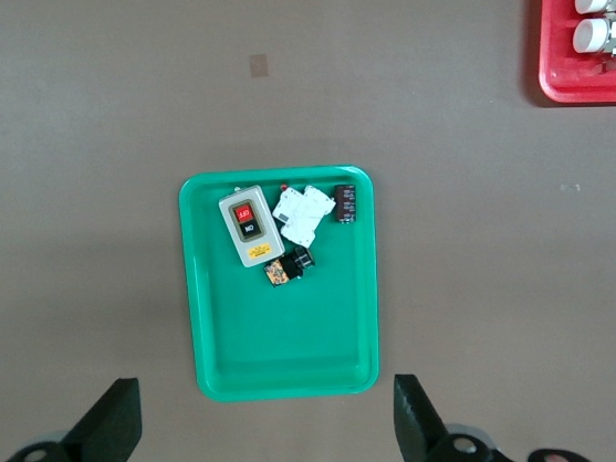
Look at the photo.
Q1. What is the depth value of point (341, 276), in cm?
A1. 62.9 centimeters

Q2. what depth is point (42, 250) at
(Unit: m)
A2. 0.604 meters

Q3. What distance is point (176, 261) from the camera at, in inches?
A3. 24.3 inches

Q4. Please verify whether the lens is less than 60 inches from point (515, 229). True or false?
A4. true

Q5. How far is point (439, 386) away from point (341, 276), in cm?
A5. 23.6 centimeters

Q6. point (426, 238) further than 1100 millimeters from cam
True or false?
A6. false

